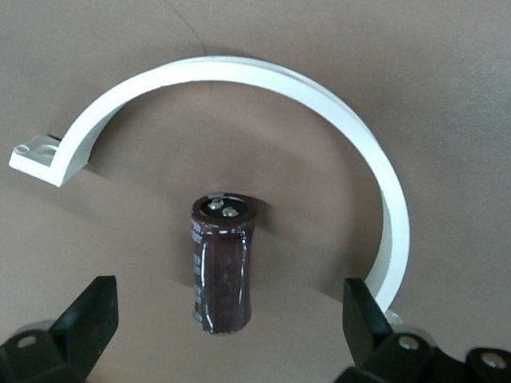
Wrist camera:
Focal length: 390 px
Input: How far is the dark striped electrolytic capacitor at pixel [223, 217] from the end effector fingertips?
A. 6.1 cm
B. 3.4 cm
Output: B
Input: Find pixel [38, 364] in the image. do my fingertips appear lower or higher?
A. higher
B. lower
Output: A
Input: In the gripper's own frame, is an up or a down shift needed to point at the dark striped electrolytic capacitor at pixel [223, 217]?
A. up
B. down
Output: A
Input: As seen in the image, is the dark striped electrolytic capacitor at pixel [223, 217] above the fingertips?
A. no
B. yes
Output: B
